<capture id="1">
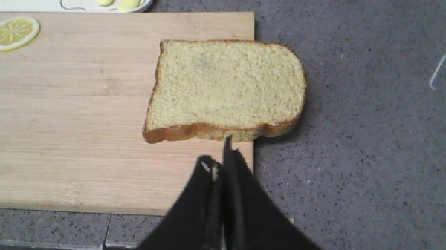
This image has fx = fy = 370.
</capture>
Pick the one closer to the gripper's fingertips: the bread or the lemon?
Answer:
bread
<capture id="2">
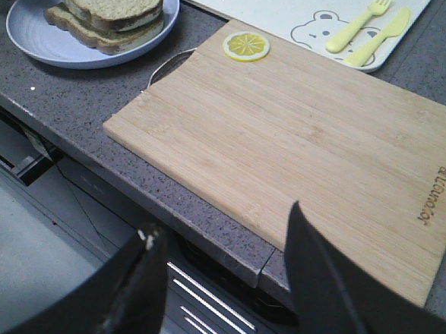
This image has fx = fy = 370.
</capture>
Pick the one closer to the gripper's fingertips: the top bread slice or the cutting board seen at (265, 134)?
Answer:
cutting board
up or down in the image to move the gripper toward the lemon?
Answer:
up
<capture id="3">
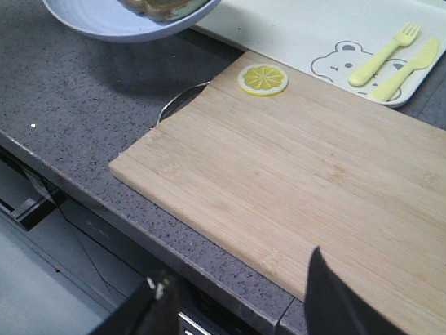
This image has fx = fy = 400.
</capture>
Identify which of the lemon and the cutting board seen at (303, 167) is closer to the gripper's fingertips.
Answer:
cutting board
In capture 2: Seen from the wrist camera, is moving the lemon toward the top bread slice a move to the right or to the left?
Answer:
left
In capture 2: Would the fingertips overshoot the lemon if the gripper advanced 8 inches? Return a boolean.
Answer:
False
